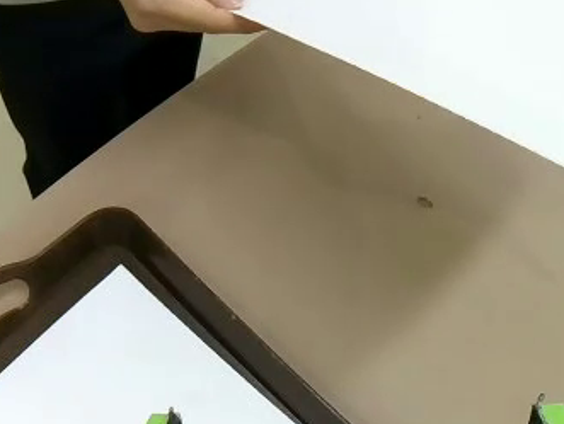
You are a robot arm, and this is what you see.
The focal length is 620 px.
greater camera distance (pixel [38, 104], pixel [372, 375]): Pixel [38, 104]
pixel [82, 57] depth from viewpoint: 0.658m
estimated depth of pixel [109, 181]: 0.521m
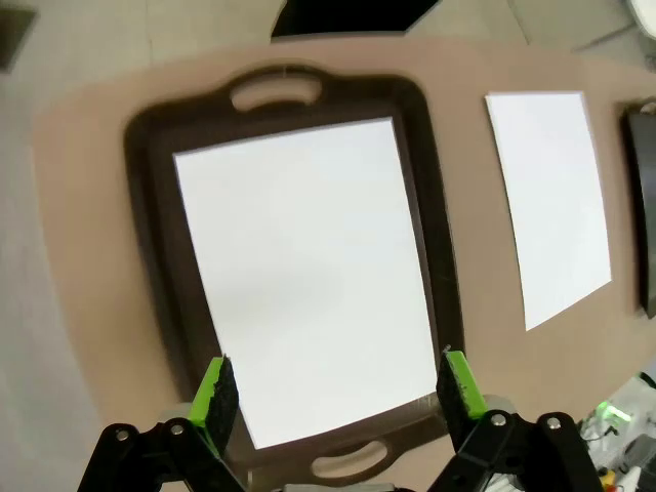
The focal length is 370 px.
greater camera distance (pixel [161, 289], pixel [194, 47]): Pixel [194, 47]
pixel [308, 221] depth from viewpoint: 0.341m
estimated depth of pixel [163, 51]: 1.087m
